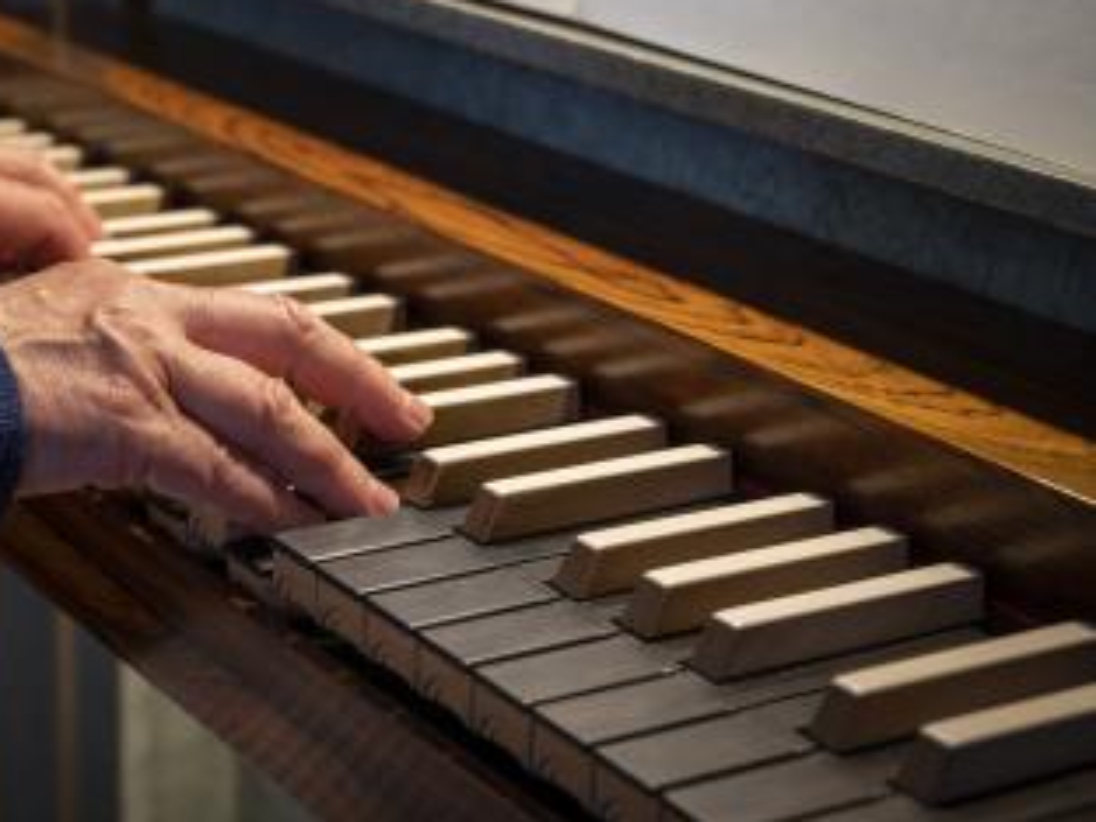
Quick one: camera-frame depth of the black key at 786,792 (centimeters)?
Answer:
about 83.4 cm
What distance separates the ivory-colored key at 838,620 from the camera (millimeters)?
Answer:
about 898 mm
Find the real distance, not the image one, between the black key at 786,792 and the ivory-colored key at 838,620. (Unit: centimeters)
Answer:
about 7.6 cm
